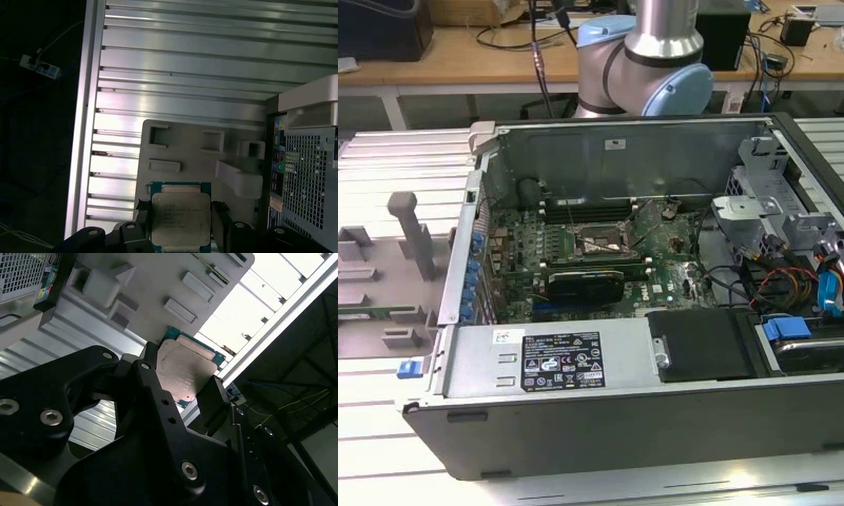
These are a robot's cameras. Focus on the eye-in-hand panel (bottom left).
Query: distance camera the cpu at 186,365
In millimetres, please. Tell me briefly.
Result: It's about 148 millimetres away.
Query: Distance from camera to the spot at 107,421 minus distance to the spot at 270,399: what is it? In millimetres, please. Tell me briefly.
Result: Estimated -945 millimetres.
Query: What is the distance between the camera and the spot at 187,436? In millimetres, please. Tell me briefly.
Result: I'd estimate 76 millimetres.
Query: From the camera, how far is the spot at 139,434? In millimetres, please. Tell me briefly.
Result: Somewhere near 79 millimetres.
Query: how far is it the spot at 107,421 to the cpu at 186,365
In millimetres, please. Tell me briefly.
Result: Roughly 403 millimetres.
